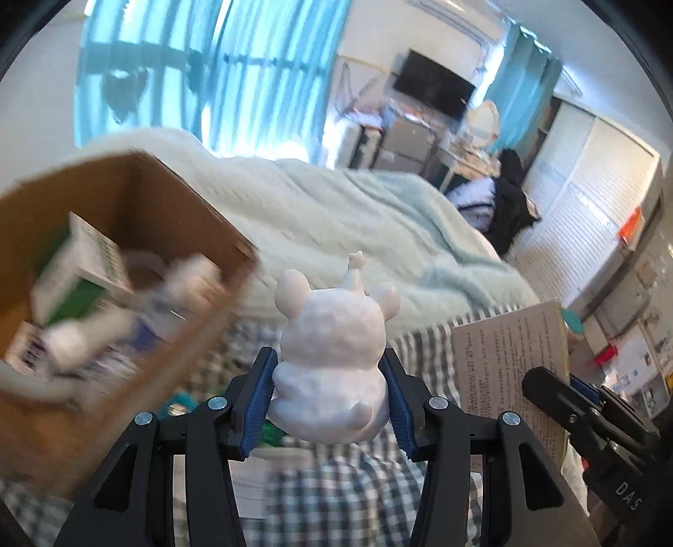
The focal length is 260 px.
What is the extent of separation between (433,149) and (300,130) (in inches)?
45.13

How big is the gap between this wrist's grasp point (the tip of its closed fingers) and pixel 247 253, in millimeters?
131

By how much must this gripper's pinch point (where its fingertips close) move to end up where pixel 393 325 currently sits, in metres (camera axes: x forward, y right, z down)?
(0.190, 0.085, 0.013)

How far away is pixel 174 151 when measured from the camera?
46.5cm

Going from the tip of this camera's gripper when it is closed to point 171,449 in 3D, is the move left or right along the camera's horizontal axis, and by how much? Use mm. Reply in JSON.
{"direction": "left", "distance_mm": 49}

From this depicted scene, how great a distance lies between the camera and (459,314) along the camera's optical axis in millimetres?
339

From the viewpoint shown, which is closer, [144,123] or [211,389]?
[211,389]

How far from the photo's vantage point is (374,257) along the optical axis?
0.465m

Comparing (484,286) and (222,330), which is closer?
(222,330)

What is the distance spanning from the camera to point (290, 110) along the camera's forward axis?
1.766m

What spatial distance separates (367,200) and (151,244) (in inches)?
18.75

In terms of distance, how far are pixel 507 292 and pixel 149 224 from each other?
0.535 metres

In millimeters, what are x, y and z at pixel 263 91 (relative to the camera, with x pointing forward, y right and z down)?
(1621, -512, -1608)

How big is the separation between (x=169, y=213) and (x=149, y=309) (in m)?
0.112

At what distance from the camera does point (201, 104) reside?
134.3cm

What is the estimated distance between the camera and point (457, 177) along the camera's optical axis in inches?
71.03

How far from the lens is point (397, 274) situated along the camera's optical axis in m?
0.447

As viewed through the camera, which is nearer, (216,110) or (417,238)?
(417,238)

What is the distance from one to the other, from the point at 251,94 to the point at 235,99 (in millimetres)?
139

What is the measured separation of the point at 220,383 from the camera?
246mm

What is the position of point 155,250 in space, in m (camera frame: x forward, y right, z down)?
(0.267, -0.210, -0.047)

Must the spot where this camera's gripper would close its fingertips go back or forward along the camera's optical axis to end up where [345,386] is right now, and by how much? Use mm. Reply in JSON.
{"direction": "back", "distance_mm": 44}

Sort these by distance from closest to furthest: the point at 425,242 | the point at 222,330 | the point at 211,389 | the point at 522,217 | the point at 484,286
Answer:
the point at 222,330 → the point at 211,389 → the point at 484,286 → the point at 425,242 → the point at 522,217

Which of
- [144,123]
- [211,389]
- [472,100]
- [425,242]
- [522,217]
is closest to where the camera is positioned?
[211,389]

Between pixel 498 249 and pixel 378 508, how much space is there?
186.6cm

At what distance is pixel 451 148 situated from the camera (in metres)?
1.809

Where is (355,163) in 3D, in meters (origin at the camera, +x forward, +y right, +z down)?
(1.748, 0.218, -0.918)
